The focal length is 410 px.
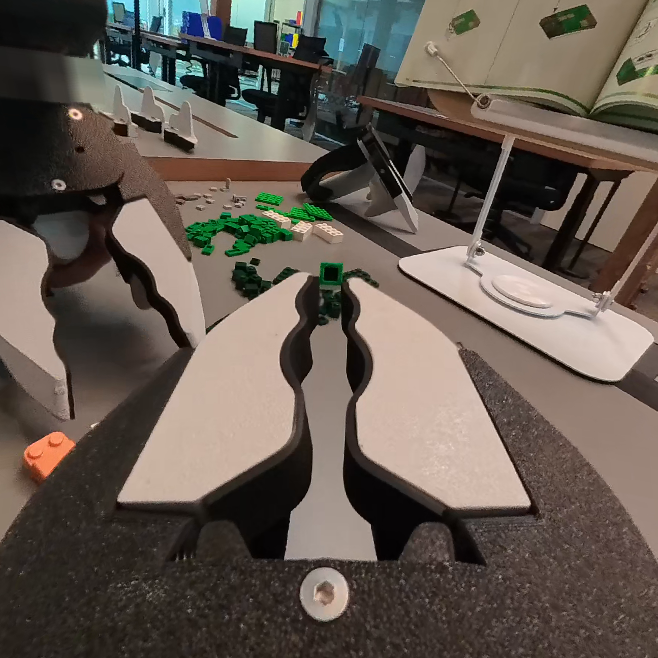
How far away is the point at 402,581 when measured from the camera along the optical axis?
52 millimetres

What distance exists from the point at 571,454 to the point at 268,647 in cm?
5.7

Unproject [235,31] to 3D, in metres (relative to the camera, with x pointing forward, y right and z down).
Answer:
(3.996, -0.952, -3.032)

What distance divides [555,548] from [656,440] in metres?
0.286

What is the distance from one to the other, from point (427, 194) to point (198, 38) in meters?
2.242

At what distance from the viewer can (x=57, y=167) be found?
0.190 meters

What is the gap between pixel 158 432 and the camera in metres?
0.075

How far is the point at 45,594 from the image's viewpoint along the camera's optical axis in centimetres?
5.4

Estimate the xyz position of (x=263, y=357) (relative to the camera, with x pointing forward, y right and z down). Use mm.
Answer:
(92, -15, 6)

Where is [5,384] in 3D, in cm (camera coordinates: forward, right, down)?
(20.8, -16.3, 2.7)

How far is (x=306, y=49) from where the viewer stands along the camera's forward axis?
3.476 meters

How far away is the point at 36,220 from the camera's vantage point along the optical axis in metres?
0.201

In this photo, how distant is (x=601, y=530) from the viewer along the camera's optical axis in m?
0.062

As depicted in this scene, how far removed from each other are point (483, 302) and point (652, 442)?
0.560 feet

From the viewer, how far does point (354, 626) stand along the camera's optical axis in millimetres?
48

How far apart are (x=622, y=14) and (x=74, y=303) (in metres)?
0.442

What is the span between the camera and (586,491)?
0.067m
